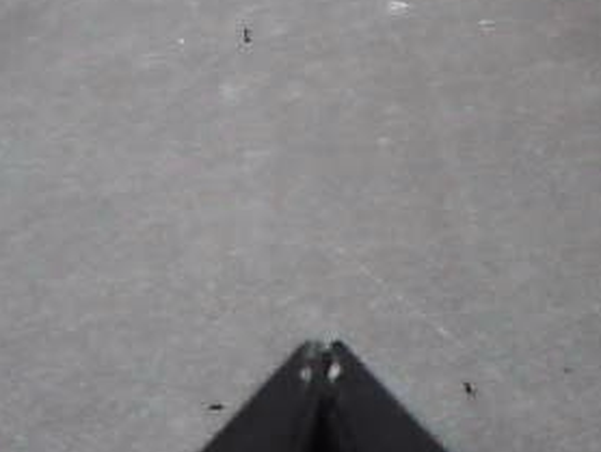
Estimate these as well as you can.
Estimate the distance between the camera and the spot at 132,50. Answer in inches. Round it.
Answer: 19 inches
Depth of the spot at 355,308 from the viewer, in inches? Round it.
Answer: 12 inches
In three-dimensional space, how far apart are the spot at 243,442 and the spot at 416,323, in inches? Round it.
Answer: 8 inches
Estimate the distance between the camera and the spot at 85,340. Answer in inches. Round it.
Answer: 13 inches
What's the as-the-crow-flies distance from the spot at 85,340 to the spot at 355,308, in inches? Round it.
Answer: 3 inches
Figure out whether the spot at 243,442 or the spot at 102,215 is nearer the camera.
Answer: the spot at 243,442
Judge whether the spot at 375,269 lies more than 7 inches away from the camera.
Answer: yes
